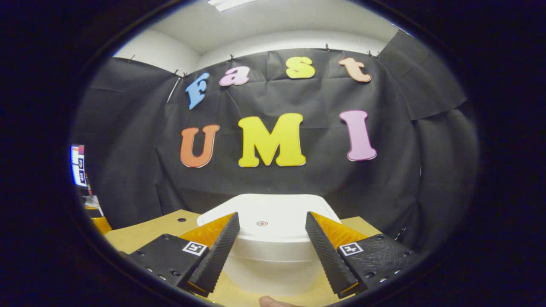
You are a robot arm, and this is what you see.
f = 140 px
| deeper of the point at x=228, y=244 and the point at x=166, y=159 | point at x=166, y=159 |
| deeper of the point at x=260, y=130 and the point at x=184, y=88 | point at x=184, y=88 |
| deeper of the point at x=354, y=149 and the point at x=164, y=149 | point at x=164, y=149 |
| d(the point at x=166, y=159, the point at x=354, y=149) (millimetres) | 1191 |
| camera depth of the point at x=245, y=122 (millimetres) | 737 |
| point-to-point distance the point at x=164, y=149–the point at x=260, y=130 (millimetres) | 749 |
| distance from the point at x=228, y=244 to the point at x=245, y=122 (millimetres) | 727 |
